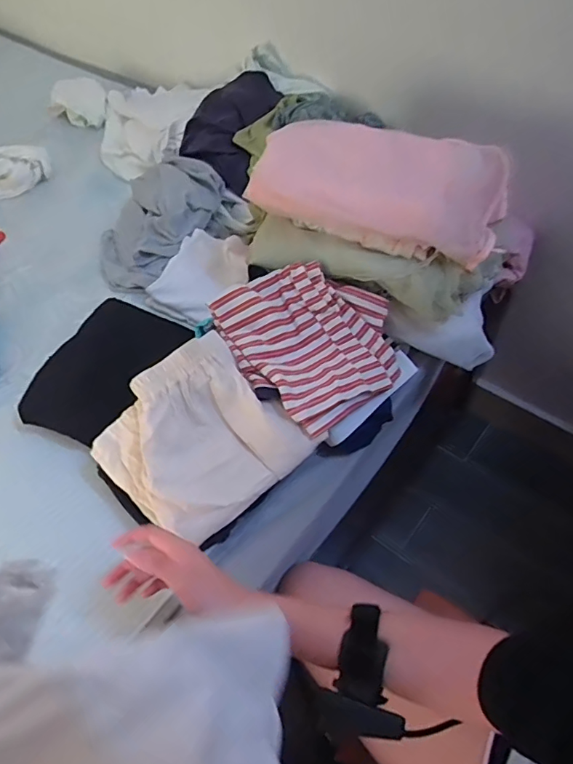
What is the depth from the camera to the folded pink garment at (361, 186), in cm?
64.2
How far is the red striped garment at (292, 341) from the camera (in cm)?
63.8
